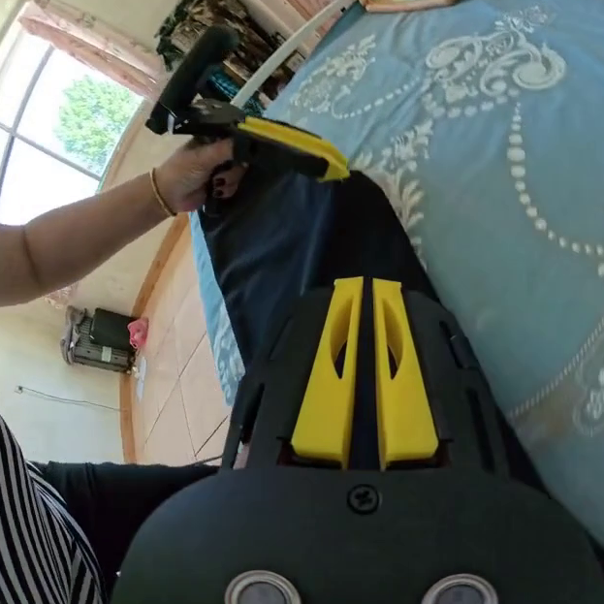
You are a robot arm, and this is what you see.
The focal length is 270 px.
Operator: Would you say the spot at (413, 390) lies more than 7 in from where the camera is?
Robot: no
Operator: Pick the nearer of the spot at (152, 441) and the spot at (211, 401).
Robot: the spot at (211, 401)
Operator: distance from the spot at (211, 401) to the spot at (537, 466)?
Robot: 49.1 in
Operator: Okay, the spot at (537, 466) versus the spot at (417, 229): which one's closer to the camera?
Robot: the spot at (537, 466)
Operator: The spot at (333, 109) nearer to the lens than the spot at (572, 87)?
Robot: no
